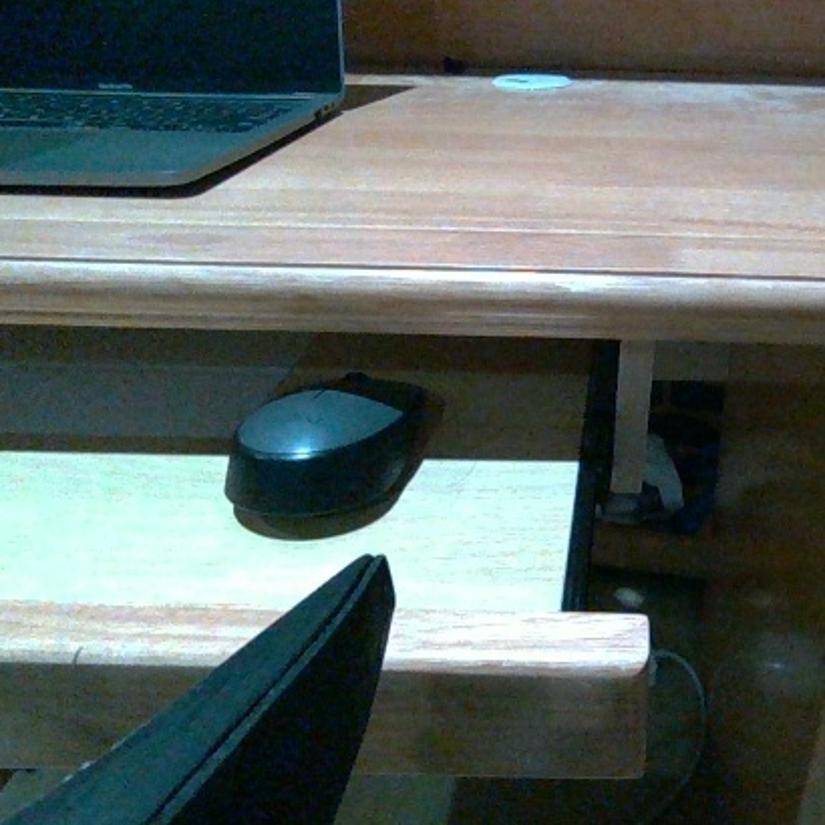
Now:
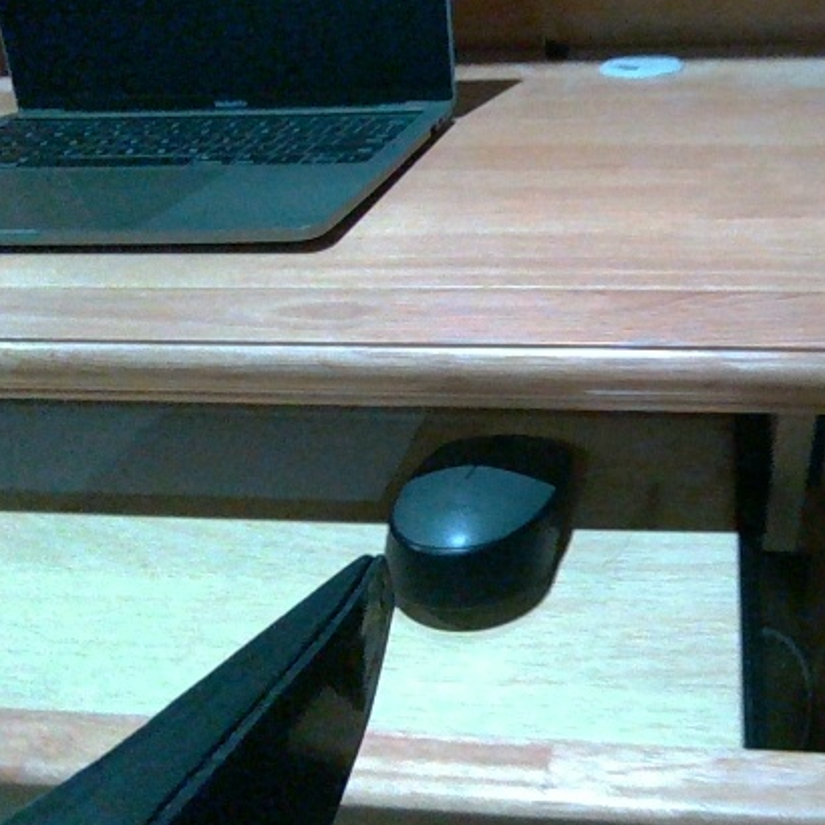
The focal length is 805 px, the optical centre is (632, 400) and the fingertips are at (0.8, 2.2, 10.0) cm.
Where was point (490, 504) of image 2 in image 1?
[335, 419]
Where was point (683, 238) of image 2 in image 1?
[539, 198]
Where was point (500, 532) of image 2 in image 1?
[343, 441]
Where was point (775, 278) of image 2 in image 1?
[617, 226]
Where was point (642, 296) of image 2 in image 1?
[491, 235]
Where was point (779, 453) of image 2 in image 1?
[622, 388]
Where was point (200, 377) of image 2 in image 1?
[45, 293]
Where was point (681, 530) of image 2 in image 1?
[526, 459]
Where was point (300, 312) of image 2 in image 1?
[156, 239]
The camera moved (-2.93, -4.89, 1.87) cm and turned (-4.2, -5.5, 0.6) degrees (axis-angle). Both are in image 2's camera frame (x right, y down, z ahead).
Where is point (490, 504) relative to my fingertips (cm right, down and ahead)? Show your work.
Same point in image 1: (335, 419)
Lens distortion: small
Corrected for the turn = (335, 419) rotated by (4.2, 5.5, -0.6) degrees = (420, 363)
Disparity in y = 363 - 504 = -141 px
Pixels from centre = 363 - 400 = -37 px
Depth = (focal length * move down - pixels from centre * move ahead) / disparity = (805 * (-4.89) - (-37) * 1.87) / (-141) = (-3936.45 - (-69.19)) / (-141) = -3867.26 / (-141) = 27.4 cm
Right of the camera = (x - centre x) * depth / focal length = (490 - 632) * 27.4 / 805 = -4.8 cm
Down from the camera = (y - centre y) * depth / focal length = (504 - 400) * 27.4 / 805 = 3.5 cm
From the fingertips = (right, down, depth) - fingertips = (-4.8, 3.5, 27.4) - (0.8, 2.2, 10.0) = (-5.6, 1.3, 17.4) cm
Is that point where the fingertips would close? no
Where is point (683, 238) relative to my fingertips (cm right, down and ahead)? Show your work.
Same point in image 1: (539, 198)
Lens distortion: small
Corrected for the turn = (539, 198) rotated by (4.2, 5.5, -0.6) degrees = (613, 136)
Disparity in y = 136 - 238 = -102 px
Pixels from centre = 136 - 400 = -264 px
Depth = (focal length * move down - pixels from centre * move ahead) / disparity = (805 * (-4.89) - (-264) * 1.87) / (-102) = (-3936.45 - (-493.68)) / (-102) = -3442.77 / (-102) = 33.8 cm
Right of the camera = (x - centre x) * depth / focal length = (683 - 632) * 33.8 / 805 = 2.1 cm
Down from the camera = (y - centre y) * depth / focal length = (238 - 400) * 33.8 / 805 = -6.8 cm
From the fingertips = (right, down, depth) - fingertips = (2.1, -6.8, 33.8) - (0.8, 2.2, 10.0) = (1.3, -9.0, 23.8) cm
Is that point where the fingertips would close? no
